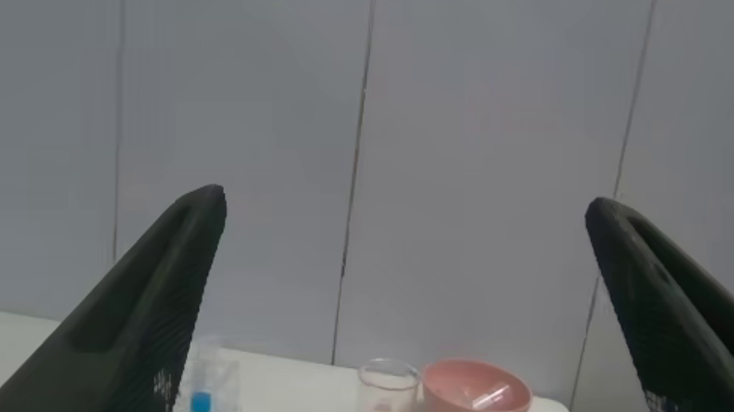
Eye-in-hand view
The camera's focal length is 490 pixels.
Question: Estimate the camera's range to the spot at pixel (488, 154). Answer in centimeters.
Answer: Roughly 74.9 centimeters

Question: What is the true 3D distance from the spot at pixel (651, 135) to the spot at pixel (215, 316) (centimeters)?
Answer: Roughly 74.6 centimeters

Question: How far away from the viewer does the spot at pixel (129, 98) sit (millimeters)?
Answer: Roughly 788 millimeters

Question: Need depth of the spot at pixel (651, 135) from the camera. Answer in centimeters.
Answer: Roughly 72.2 centimeters

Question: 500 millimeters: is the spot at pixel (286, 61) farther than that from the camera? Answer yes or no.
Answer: Yes

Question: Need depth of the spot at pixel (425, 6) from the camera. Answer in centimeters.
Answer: Roughly 72.7 centimeters

